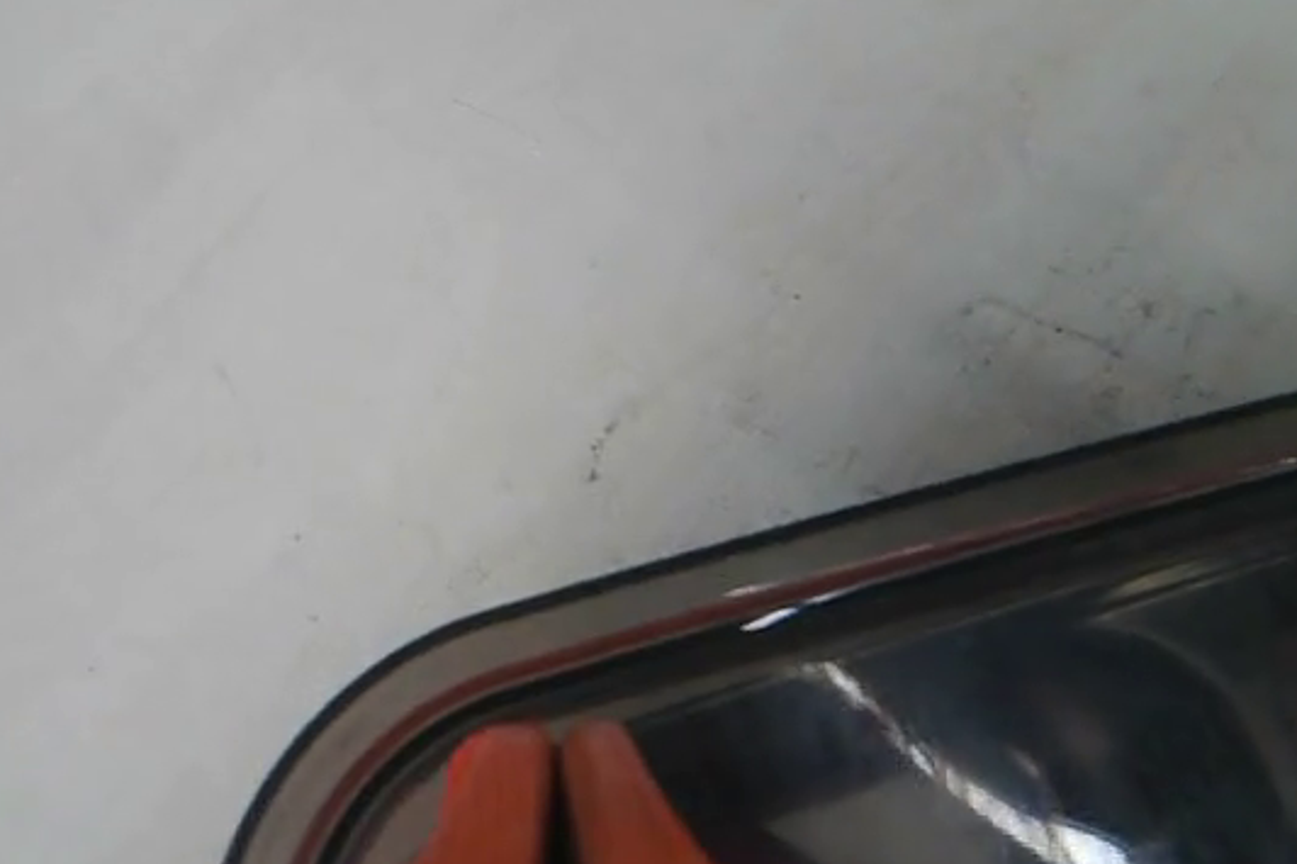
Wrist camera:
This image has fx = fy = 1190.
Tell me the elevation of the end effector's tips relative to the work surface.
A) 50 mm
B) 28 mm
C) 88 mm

C

